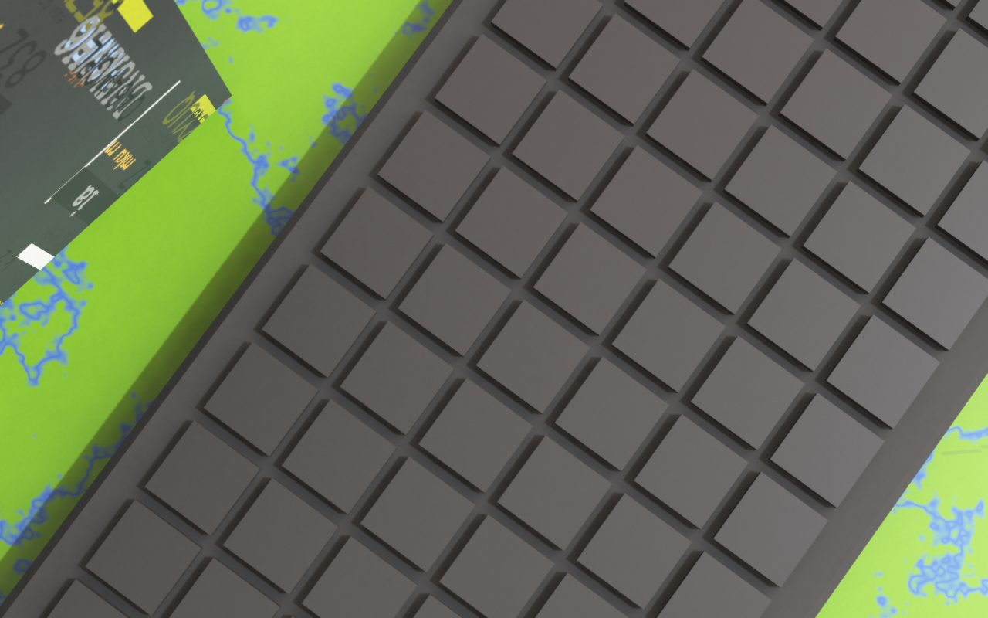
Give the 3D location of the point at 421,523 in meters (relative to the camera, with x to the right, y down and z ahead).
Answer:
(-0.014, 0.042, 0.392)

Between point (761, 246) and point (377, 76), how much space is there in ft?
0.285

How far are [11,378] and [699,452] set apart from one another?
0.140m

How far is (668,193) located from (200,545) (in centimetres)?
11.5

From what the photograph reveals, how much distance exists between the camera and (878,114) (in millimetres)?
403

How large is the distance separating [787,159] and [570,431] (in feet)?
0.226

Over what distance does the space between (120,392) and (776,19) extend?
15.2 cm

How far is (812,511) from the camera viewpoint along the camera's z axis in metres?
0.392

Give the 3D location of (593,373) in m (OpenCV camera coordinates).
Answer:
(0.019, 0.013, 0.395)

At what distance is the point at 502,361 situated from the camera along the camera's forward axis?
0.395m

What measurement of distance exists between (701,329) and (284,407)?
0.272 feet

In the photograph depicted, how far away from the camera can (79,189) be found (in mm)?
387

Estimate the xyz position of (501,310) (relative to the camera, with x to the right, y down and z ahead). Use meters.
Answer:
(0.001, 0.000, 0.399)

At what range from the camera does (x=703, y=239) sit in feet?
1.304

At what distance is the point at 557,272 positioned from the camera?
0.397 meters

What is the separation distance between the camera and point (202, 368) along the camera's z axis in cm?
39.8

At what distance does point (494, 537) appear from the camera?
15.42 inches

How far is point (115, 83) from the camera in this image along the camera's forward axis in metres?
0.352
